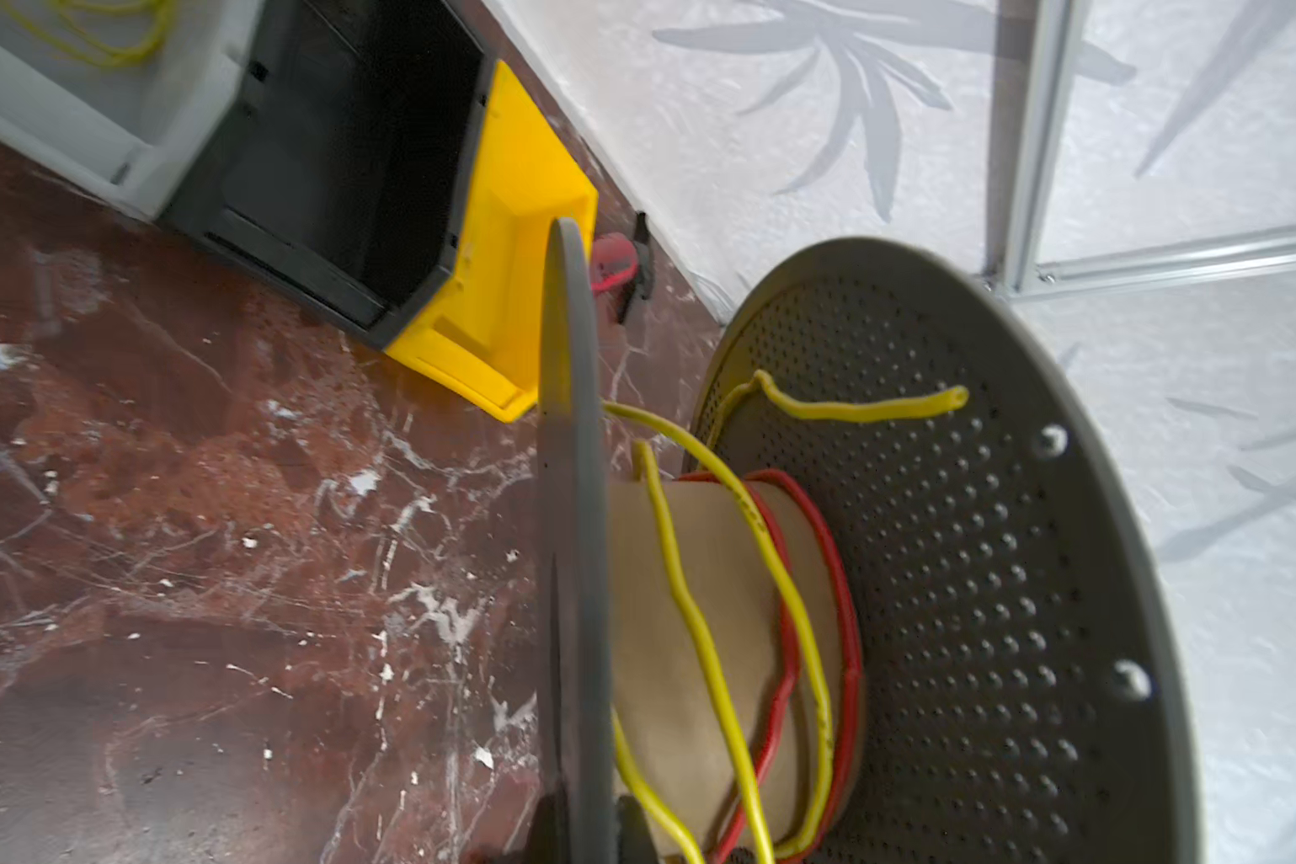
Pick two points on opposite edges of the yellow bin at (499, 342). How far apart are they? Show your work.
True size ≈ 18.6 cm
Edges: (455, 391), (554, 134)
Apparent size = √((554 - 455)² + (391 - 134)²) = 275 px
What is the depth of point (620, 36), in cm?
50.6
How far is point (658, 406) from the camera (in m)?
0.72
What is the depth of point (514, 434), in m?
0.49
